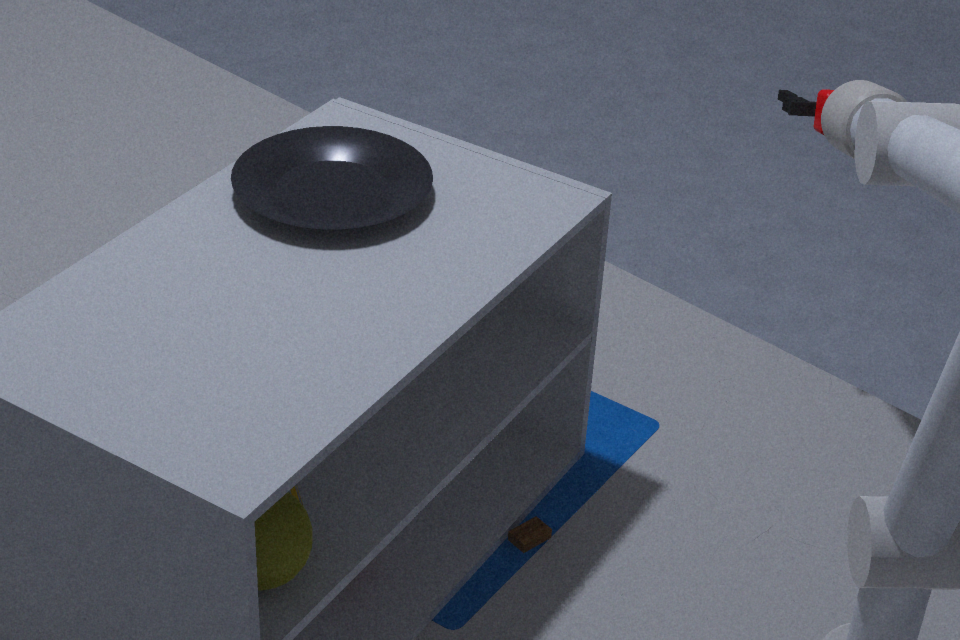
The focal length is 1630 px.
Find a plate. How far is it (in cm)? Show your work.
Location: (331, 177)
Edges: (231, 177), (432, 177)
Apparent size = 432 - 231 = 201 px
Actual size ~ 16.3 cm
Distance from the camera = focal length * actual size / apparent size = 1630 * 16.3 / 201 = 132.2 cm
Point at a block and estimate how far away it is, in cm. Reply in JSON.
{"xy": [529, 534], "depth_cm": 141.7}
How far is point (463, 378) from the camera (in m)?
1.37
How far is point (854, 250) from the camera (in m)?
2.96
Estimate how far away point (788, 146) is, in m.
3.26
